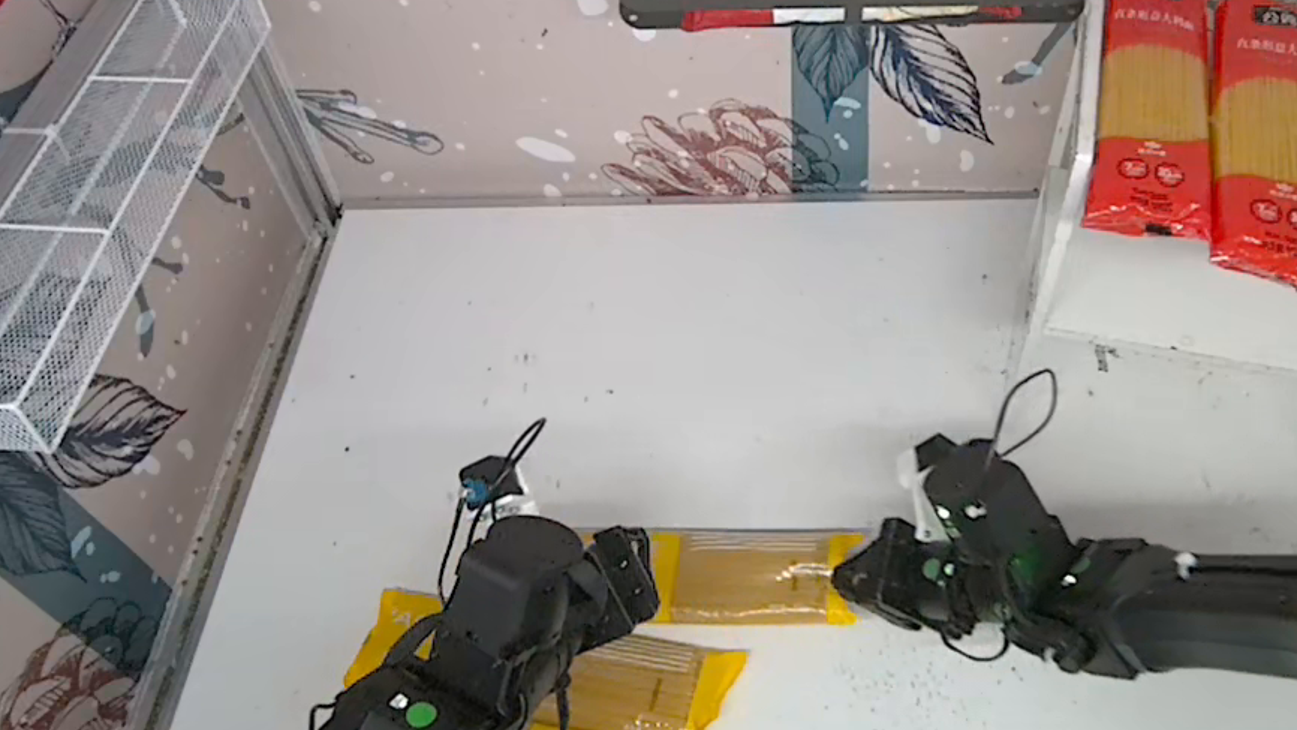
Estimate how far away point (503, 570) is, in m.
0.605
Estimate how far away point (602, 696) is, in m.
0.865
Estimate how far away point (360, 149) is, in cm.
122.7
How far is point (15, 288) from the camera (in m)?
0.744
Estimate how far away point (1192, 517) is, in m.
0.983
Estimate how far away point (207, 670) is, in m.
0.905
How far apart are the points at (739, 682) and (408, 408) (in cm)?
44.5
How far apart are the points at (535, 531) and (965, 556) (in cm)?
28.5
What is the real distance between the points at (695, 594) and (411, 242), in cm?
58.0
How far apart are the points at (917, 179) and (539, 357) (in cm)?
47.5
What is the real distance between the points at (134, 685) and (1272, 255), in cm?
97.0
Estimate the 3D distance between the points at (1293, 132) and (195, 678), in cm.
95.8
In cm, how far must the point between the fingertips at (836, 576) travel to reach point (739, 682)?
11.5
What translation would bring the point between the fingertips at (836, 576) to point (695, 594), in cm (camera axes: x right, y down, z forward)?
-11.7, 1.8, 1.3
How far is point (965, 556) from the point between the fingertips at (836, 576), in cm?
18.8
